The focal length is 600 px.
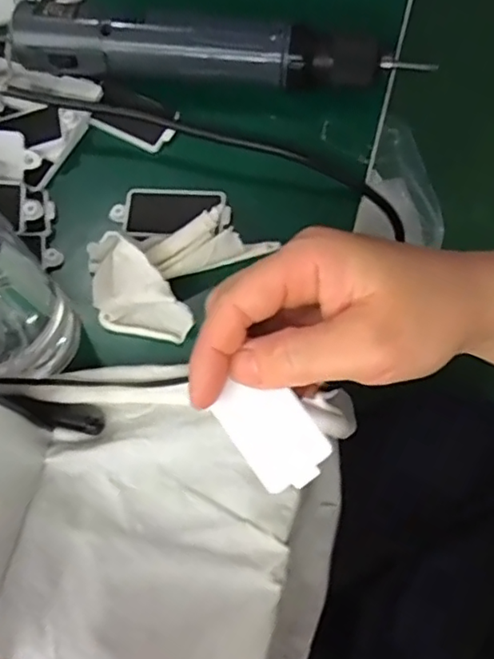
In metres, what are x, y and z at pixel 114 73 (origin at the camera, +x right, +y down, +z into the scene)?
(-0.084, -0.162, 0.380)

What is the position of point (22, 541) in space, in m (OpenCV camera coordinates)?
(-0.117, 0.110, 0.309)

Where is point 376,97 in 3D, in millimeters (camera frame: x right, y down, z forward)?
(82, -146, 379)

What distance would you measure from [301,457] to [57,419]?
14.2cm

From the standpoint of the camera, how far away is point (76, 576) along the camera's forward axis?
0.301m

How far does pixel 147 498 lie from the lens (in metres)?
0.314

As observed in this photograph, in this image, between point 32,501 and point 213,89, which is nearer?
point 32,501

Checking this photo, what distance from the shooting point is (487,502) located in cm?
36.2

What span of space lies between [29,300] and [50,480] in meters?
0.096

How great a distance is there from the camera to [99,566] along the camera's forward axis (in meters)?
0.301

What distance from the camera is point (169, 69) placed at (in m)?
0.376

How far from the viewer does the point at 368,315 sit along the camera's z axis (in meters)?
0.228

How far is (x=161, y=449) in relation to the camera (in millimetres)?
321

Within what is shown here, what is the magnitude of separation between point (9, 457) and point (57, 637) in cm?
9.2

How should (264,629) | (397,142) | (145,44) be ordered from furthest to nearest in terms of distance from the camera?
(397,142) → (145,44) → (264,629)

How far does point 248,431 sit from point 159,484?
0.296ft

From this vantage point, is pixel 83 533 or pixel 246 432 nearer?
pixel 246 432

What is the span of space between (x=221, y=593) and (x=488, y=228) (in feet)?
3.249

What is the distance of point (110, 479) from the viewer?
317 millimetres

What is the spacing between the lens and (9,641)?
0.292 m

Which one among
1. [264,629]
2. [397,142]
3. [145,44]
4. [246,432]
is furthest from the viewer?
[397,142]

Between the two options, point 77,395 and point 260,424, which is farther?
point 77,395

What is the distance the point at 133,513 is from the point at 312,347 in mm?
148
